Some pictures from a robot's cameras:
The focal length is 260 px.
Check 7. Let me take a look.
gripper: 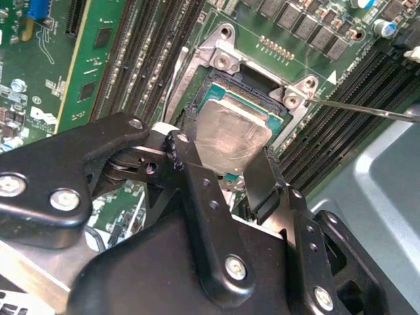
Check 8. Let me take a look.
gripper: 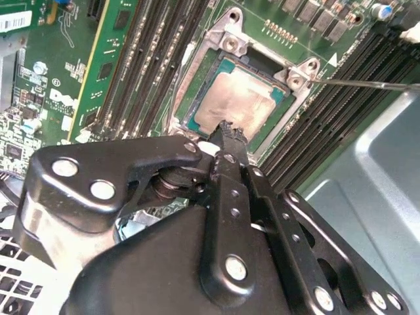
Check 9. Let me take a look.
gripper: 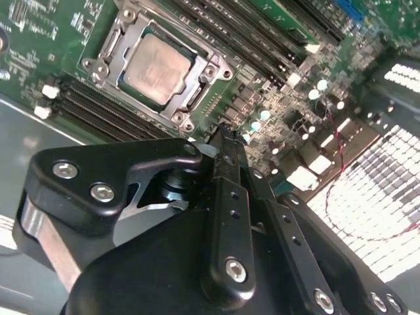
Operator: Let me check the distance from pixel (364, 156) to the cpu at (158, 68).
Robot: 171 millimetres
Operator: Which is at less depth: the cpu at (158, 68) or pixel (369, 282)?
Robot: pixel (369, 282)
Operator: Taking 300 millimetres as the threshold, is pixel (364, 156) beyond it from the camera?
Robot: no
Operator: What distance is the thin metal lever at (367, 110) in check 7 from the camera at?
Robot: 111 millimetres
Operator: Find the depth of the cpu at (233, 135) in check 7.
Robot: 144 millimetres
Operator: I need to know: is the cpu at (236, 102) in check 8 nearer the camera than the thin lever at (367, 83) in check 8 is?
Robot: no
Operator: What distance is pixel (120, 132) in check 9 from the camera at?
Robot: 230 millimetres
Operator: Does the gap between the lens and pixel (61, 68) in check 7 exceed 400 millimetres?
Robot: no
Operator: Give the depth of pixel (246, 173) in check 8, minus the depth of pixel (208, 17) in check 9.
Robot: -61 millimetres
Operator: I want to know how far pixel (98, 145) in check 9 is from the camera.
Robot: 85 millimetres
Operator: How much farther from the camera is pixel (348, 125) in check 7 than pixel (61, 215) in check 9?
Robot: 96 millimetres
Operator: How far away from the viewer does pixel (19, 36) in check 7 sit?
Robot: 122 millimetres
